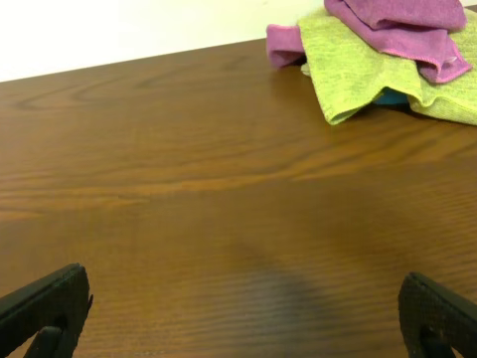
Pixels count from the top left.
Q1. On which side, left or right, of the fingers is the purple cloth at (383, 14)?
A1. To bring the tool in line with the purple cloth at (383, 14), nudge it right.

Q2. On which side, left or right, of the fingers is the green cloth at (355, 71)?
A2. To bring the tool in line with the green cloth at (355, 71), nudge it right.

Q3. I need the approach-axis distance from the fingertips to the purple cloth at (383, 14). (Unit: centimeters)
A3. The purple cloth at (383, 14) lies ahead of the gripper tips, along the gripper axis, by 31.2cm.

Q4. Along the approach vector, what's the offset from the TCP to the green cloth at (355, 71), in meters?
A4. Measured along the approach axis, the fingertips are short of the green cloth at (355, 71) by 0.301m.

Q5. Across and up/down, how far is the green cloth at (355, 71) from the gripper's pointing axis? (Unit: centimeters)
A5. The in-plane displacement from the gripper axis to the green cloth at (355, 71) amounts to 12.3cm to the right and 3.1cm up.

